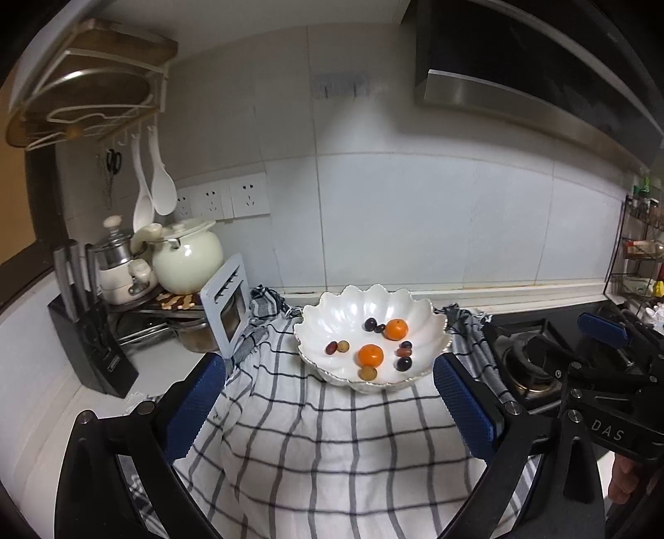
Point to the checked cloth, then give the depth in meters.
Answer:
[316, 456], 0.292 meters

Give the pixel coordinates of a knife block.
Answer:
(91, 344)

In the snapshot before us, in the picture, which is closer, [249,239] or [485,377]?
[485,377]

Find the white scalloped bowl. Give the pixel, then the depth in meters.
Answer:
[332,315], 0.534 meters

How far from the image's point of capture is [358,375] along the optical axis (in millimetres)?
416

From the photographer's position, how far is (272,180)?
492mm

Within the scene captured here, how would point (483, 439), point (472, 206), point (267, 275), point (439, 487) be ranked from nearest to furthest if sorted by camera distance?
point (483, 439), point (439, 487), point (472, 206), point (267, 275)

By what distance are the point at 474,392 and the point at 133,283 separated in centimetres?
59.2

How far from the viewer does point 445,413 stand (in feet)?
1.087

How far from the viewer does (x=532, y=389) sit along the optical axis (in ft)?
0.997

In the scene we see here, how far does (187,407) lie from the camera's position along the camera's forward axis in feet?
0.250

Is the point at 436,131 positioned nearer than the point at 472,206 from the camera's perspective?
Yes

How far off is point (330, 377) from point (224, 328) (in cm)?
26.5

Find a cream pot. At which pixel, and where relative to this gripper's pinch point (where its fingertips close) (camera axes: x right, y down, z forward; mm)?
[187, 261], offset (-262, -72, 291)

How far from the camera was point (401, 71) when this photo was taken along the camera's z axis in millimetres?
360

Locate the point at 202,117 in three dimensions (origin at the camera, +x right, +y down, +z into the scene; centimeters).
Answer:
(-27.6, -35.9, 42.3)

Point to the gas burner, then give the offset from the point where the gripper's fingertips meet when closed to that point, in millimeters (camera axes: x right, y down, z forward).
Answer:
[535, 361], offset (378, 111, 204)

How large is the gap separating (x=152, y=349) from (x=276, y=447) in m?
0.410

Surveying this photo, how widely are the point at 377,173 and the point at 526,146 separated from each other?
382mm

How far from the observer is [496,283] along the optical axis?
0.565 m

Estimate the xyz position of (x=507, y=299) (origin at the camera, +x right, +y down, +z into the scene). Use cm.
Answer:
(48.3, 4.9, 56.5)

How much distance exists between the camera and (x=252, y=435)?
32.4 centimetres

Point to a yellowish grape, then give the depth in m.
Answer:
[367,373], 0.403 m
